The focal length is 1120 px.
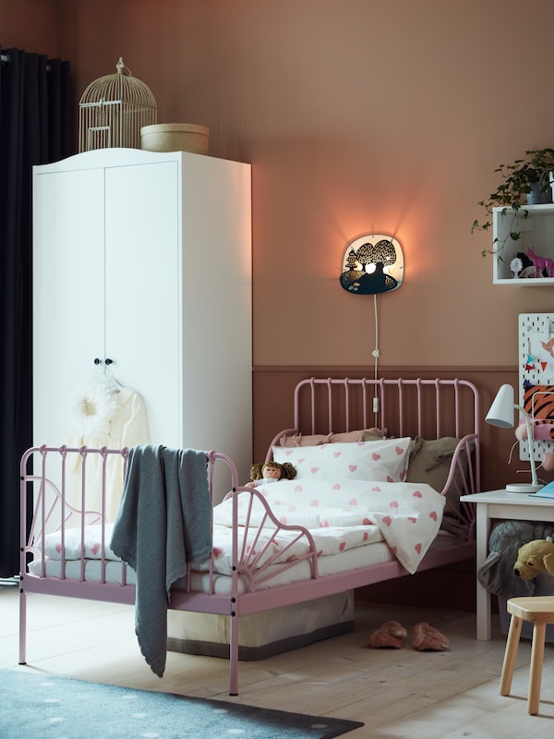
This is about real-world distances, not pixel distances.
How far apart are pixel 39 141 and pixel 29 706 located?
3.28m

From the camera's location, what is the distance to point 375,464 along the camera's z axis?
4.87 m

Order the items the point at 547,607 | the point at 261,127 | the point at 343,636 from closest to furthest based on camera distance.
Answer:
1. the point at 547,607
2. the point at 343,636
3. the point at 261,127

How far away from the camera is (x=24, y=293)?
577cm

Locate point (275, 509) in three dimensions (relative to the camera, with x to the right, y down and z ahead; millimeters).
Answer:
(-6, 589, 4715)

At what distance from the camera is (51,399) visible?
5520mm

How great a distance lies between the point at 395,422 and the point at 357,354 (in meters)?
0.38

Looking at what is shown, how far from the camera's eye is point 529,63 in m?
4.95

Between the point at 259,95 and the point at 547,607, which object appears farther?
the point at 259,95

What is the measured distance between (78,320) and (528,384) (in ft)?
7.09

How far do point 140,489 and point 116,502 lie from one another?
142cm

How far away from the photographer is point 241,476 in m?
5.60

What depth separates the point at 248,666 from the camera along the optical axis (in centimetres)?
405

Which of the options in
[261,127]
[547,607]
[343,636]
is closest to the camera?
[547,607]

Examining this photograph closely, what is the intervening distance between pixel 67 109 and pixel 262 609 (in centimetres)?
333

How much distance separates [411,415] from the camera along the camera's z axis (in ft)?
17.3

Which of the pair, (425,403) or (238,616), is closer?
(238,616)

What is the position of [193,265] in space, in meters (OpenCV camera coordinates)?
(-0.39, -0.48, 5.21)

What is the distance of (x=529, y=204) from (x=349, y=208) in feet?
3.19

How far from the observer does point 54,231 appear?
551cm

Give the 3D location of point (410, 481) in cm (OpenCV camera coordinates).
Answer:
(59, 50, 495)

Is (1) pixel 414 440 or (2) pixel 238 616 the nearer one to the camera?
(2) pixel 238 616

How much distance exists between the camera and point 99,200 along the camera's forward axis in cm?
537
